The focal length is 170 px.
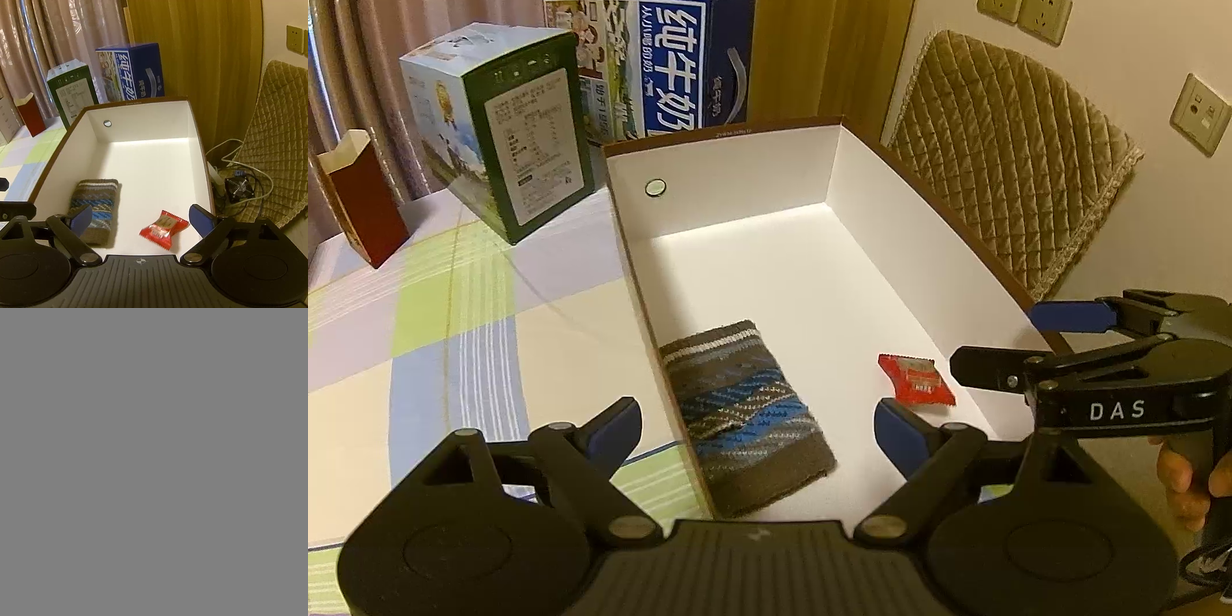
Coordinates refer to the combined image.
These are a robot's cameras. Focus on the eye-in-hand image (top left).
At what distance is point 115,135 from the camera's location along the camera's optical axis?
1.454 feet

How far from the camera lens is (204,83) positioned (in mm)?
618

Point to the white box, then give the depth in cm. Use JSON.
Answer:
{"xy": [146, 114], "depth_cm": 39.9}

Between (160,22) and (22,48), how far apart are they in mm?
1304

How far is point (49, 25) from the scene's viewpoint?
3.041 feet

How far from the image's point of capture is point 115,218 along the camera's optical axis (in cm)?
29.7

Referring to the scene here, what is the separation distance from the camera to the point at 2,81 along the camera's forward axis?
107.6cm

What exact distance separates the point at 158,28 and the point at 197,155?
1.485ft

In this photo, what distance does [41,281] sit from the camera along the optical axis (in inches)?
1.39

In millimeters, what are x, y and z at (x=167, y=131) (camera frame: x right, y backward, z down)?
(33, -430, -53)

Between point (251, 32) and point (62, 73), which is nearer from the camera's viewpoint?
point (62, 73)

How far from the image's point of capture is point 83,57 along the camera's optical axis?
45.78 inches

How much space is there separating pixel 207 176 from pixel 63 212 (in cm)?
25.3

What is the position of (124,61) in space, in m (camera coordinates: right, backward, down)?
(-0.073, -0.411, -0.241)

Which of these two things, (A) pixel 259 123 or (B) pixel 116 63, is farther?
(A) pixel 259 123

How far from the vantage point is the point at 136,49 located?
0.377m

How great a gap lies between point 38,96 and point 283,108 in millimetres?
1719

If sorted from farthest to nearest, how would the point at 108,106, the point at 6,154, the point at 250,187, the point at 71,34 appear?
1. the point at 71,34
2. the point at 250,187
3. the point at 6,154
4. the point at 108,106
